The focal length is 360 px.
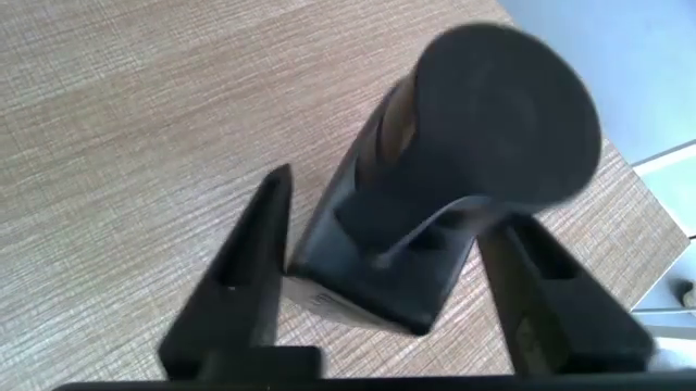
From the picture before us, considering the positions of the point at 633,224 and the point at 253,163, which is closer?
the point at 253,163

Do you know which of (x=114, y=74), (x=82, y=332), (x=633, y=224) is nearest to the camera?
(x=82, y=332)

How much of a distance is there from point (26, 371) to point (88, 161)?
8.6 centimetres

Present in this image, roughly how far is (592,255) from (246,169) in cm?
20.4

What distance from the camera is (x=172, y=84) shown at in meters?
0.18

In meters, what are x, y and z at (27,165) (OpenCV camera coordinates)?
(-0.139, -0.012, 0.153)

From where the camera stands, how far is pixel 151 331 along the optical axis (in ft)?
0.48

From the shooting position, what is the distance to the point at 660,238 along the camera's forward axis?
228mm

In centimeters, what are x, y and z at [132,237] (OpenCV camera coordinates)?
(-9.4, 2.0, 15.4)

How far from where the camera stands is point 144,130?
16.9 centimetres

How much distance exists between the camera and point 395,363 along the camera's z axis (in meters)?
0.16

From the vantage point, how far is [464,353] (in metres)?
0.17

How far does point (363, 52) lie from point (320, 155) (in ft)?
0.24

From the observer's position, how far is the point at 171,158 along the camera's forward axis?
0.551 feet

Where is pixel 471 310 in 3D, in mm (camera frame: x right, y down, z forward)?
(64, 61, 182)

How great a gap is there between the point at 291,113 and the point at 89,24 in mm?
110

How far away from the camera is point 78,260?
0.15 metres

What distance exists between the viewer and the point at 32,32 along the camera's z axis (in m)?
0.17

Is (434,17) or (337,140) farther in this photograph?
(434,17)

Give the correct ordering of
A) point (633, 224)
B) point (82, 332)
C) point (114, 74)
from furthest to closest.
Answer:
point (633, 224), point (114, 74), point (82, 332)

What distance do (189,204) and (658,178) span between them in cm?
168.6

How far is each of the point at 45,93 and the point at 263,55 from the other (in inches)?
4.10
